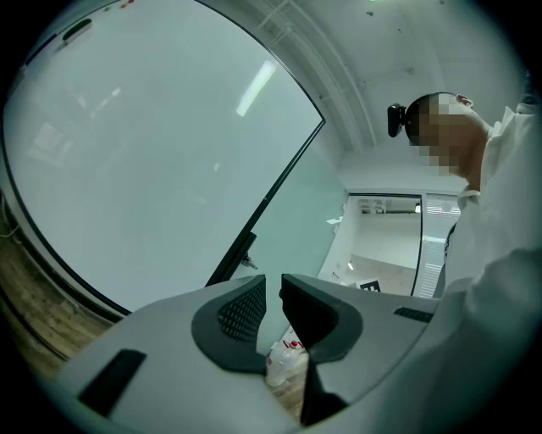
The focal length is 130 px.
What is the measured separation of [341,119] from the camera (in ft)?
5.335

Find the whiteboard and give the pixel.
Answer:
[153, 162]

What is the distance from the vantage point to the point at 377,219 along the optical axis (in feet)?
9.120

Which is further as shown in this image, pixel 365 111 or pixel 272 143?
pixel 365 111

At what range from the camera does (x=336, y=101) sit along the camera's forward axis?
1.440 meters

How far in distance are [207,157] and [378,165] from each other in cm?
210.5

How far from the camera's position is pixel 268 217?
1096mm

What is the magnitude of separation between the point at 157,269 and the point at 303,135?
0.589 m

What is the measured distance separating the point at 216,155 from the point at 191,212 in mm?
141

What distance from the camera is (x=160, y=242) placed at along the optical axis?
211 mm

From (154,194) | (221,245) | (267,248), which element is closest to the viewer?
(154,194)

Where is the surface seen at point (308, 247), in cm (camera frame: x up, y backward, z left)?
(-35.0, -128.0, -36.8)

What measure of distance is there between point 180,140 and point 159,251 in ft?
0.794

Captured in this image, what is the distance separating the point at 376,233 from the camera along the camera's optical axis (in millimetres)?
2644

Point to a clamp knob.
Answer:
(246, 258)

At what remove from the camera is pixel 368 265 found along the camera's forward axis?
8.675 ft

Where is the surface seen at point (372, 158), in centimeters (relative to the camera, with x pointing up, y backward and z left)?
(82.9, -158.9, -151.0)

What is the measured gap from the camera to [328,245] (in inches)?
54.93

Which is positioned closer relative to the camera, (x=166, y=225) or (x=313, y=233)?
(x=166, y=225)
